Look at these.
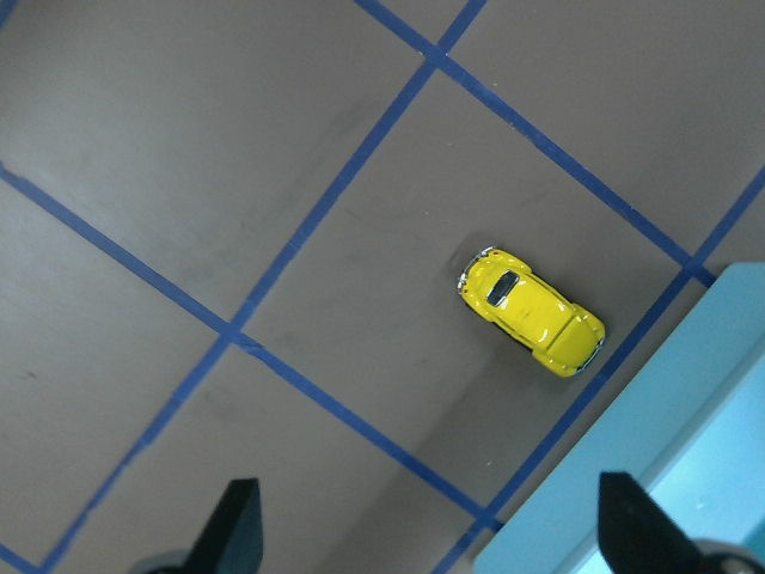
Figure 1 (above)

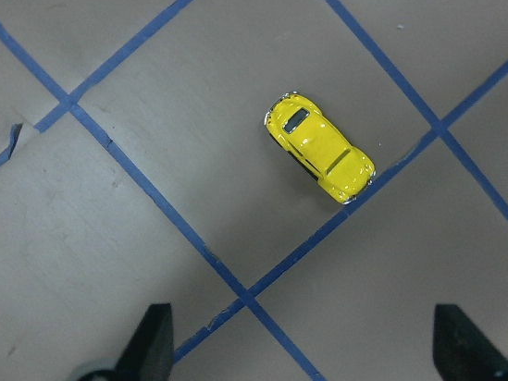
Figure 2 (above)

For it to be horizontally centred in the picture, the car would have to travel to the left.
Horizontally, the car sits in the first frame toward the right.
